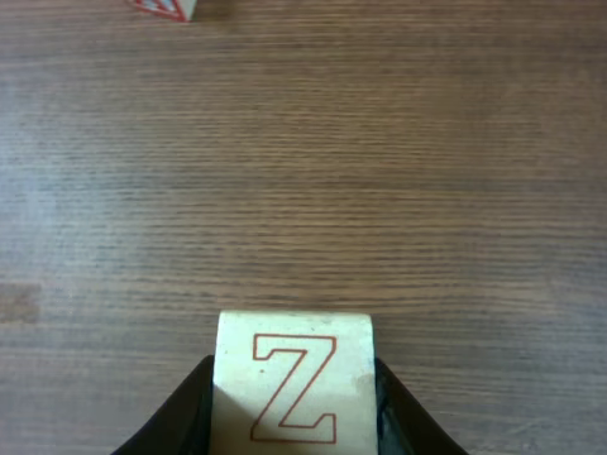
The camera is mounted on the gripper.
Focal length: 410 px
What is the direct line distance between the surface at (548,377) and the surface at (70,408), in m? Answer: 0.196
What depth does the camera see the surface at (37,147) at, in m? Answer: 0.180
What's the as-the-crow-flies distance from the surface at (197,101) to the surface at (37,147), in m? Answer: 0.075
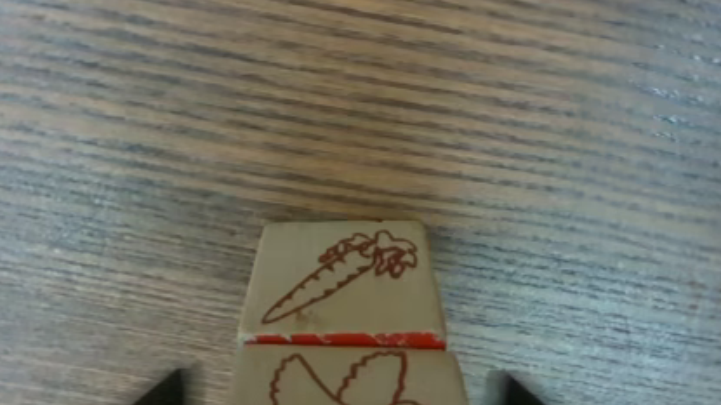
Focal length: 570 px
What is the direct line distance between the surface at (445,70) and the surface at (84,11), in m? Answer: 0.058
What depth does the camera see the surface at (84,11) at, in m? Answer: 0.086
What's the as-the-crow-flies distance from the surface at (0,226) to the surface at (570,7), in m? Answer: 0.108
